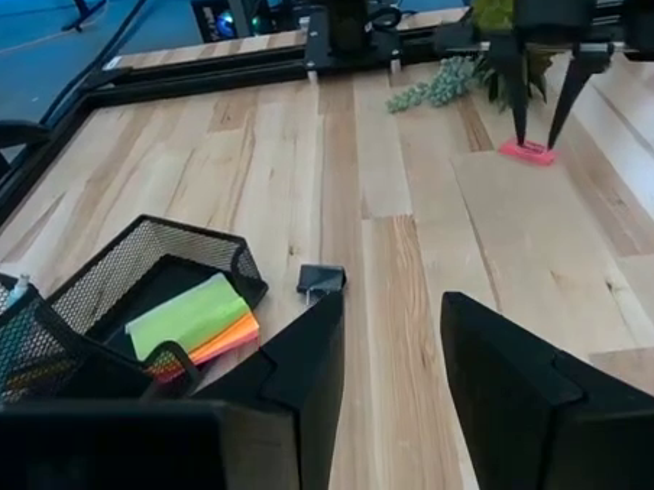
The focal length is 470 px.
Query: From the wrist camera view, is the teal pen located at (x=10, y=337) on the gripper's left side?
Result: yes
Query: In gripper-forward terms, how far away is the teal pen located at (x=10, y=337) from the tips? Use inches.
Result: 4.2 inches
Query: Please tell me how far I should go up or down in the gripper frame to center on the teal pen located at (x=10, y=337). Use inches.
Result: down by 2.9 inches
